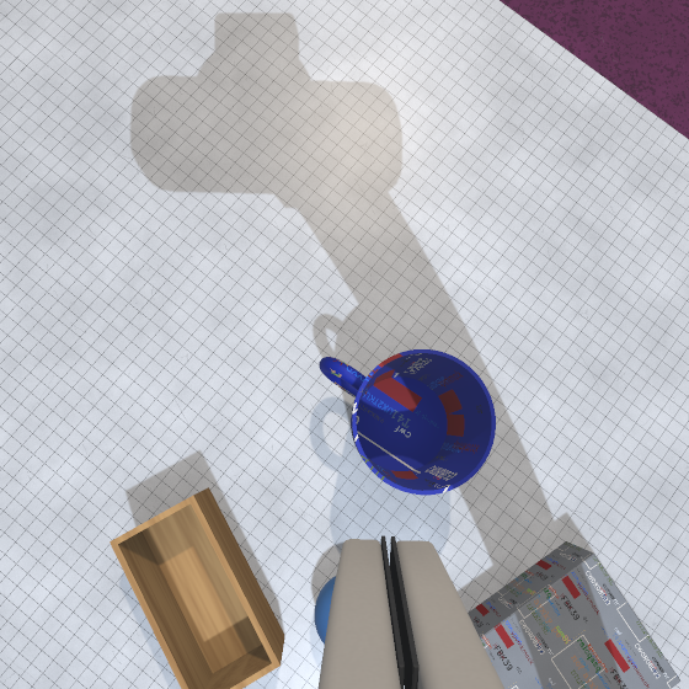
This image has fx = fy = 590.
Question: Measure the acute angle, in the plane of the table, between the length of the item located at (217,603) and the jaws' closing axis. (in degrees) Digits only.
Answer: 59

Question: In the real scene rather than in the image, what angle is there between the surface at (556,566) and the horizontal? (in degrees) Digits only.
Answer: 90

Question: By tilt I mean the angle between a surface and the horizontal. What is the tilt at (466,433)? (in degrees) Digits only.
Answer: 87

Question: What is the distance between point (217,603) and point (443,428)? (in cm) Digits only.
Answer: 21

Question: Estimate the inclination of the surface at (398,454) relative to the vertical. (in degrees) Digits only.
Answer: 90

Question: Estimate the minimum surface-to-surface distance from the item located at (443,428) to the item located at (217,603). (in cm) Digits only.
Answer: 11

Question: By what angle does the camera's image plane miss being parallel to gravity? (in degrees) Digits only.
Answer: 81

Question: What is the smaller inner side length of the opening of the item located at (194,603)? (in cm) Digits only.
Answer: 5

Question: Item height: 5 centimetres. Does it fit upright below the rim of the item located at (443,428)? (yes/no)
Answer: Yes.

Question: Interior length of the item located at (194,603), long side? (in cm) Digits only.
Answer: 11

